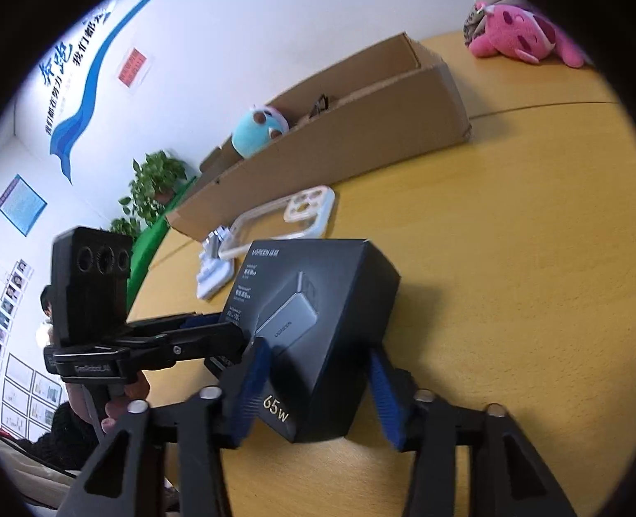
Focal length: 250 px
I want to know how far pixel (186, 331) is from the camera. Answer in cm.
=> 12.5 cm.
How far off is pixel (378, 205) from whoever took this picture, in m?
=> 0.206 m.
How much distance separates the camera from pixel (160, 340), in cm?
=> Maybe 11.3 cm.
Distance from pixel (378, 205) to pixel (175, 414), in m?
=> 0.198 m or so.
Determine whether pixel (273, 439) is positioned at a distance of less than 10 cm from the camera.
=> No.
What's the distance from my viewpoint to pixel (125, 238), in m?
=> It's about 0.178 m away.
